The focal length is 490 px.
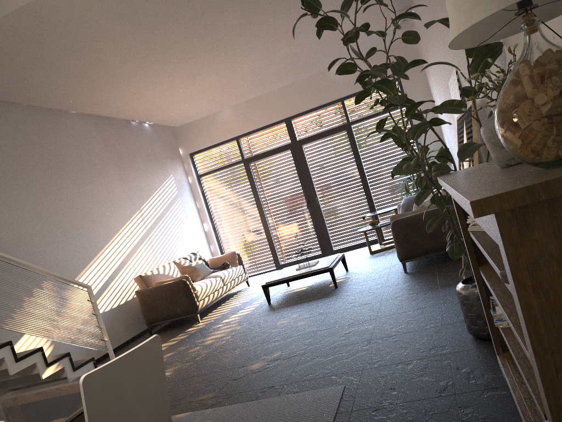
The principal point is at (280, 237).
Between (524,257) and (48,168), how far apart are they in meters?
6.66

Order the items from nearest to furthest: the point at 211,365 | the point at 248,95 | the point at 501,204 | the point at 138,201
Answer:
1. the point at 501,204
2. the point at 211,365
3. the point at 138,201
4. the point at 248,95

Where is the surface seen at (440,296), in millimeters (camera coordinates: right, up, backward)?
(1524, -563, -4629)

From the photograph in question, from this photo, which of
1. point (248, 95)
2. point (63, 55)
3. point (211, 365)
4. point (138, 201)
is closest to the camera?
point (211, 365)

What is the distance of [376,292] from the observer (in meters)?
5.62

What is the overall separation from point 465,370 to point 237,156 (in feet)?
26.0

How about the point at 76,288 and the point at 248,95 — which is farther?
the point at 248,95

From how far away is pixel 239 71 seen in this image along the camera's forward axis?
7.42 m

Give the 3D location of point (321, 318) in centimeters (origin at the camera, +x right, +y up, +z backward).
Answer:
(43, -86, -520)

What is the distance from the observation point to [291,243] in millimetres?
10169

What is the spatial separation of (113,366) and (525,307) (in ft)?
4.64

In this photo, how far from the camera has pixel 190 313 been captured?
23.2 feet

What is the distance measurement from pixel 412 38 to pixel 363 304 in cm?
276

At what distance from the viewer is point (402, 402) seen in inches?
110

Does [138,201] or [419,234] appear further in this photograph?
[138,201]

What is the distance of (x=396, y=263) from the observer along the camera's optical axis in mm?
6957

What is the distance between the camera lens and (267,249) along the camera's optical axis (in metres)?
10.3

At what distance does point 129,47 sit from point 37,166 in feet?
7.14

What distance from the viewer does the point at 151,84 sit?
22.3ft

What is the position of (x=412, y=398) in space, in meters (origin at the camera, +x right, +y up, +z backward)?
(0.76, -0.92, -2.80)

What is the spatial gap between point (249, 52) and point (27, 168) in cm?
331

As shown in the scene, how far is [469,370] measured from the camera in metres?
2.93

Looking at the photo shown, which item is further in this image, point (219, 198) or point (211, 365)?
point (219, 198)
